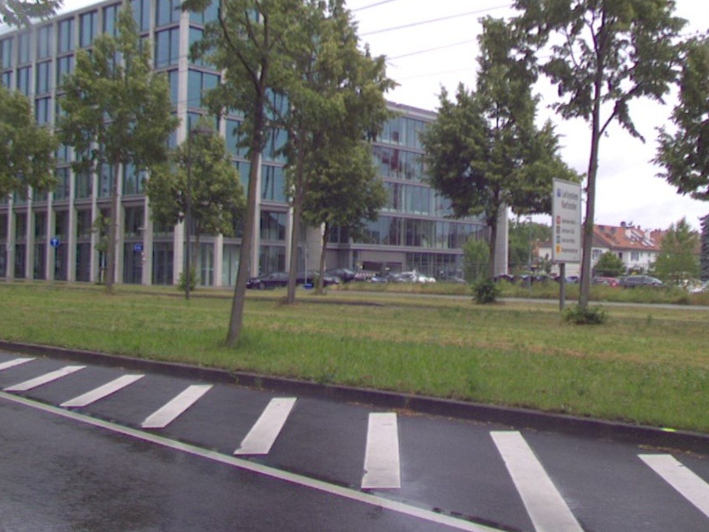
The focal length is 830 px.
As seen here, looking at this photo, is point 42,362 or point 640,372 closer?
point 640,372

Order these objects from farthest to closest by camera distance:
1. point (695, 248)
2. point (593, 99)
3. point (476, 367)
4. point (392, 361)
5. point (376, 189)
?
point (695, 248), point (376, 189), point (593, 99), point (392, 361), point (476, 367)

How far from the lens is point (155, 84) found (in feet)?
104

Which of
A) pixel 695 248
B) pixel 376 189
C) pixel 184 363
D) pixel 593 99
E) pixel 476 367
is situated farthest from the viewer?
pixel 695 248

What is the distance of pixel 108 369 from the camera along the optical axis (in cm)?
1074

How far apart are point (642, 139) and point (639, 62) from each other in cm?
214

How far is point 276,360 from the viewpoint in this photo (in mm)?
10072

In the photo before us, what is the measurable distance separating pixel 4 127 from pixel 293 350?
3068 centimetres

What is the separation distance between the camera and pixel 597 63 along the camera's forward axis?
68.9 ft

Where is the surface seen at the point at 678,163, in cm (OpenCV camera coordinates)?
(1174, -362, 2941)

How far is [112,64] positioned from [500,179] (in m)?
15.9

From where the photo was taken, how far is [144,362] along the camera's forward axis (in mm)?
10510

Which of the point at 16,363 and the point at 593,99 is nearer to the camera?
the point at 16,363

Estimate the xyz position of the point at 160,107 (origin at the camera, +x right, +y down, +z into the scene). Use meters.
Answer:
(-7.37, -5.86, 31.78)

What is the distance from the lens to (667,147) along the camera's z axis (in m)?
30.1

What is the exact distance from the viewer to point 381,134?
2757 centimetres

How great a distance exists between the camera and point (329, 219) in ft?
129

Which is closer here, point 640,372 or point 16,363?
point 640,372

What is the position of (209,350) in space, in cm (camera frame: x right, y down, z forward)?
(-194, 110, 1127)

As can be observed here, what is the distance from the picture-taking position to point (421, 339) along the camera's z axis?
1400 cm

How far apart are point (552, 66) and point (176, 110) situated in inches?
630

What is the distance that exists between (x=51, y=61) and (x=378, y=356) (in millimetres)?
78683

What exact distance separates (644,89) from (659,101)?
0.50 meters
